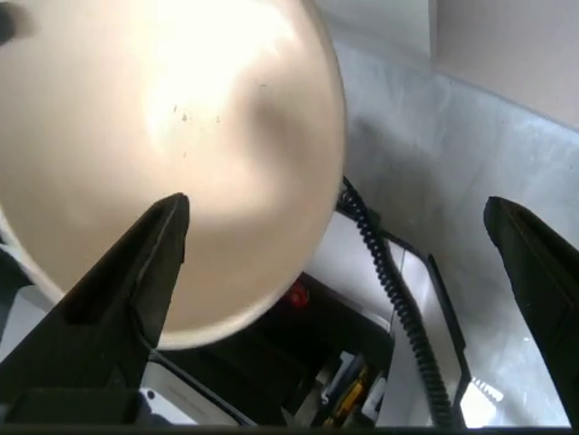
Operator: How far does point [573, 208] lie from the point of view of this shot? Use millimeters.
Robot: 594 millimetres
Operator: Is point [165, 381] nearer the camera than point [448, 363], or is it the reverse?
Robot: point [165, 381]
Operator: For this image, determine the depth of point [386, 332]. Use millimeters.
Robot: 467 millimetres
